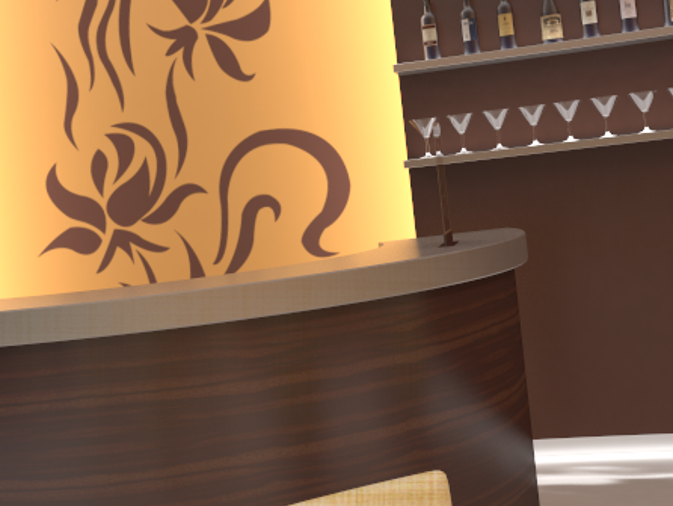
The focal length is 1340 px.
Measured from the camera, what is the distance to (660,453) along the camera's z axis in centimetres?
614

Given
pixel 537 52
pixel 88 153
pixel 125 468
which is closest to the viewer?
pixel 125 468

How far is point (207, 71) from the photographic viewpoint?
6900mm

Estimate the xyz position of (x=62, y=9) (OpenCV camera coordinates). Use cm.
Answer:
(-143, -127, 688)

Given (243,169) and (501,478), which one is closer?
(501,478)

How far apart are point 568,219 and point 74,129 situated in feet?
8.43

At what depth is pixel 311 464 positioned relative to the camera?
12.8ft

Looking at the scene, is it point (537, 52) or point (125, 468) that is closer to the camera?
point (125, 468)

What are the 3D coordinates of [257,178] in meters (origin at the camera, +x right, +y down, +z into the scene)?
(-0.41, -0.38, 6.93)

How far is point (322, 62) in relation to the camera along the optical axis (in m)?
6.91

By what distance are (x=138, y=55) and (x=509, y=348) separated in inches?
122

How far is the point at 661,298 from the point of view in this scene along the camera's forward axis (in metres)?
6.03

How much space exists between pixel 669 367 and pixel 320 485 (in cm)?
261

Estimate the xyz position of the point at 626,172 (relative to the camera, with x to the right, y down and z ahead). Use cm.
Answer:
(125, -35, 602)

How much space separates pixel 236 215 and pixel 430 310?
2910 millimetres

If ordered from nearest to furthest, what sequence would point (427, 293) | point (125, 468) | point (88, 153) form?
point (125, 468), point (427, 293), point (88, 153)

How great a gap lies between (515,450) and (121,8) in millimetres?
3455

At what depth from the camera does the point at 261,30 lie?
22.6ft

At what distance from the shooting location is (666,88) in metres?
5.95

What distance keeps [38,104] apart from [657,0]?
3.10m

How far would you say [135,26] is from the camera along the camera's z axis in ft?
22.6

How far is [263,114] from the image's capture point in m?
6.92

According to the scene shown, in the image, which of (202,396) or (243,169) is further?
(243,169)
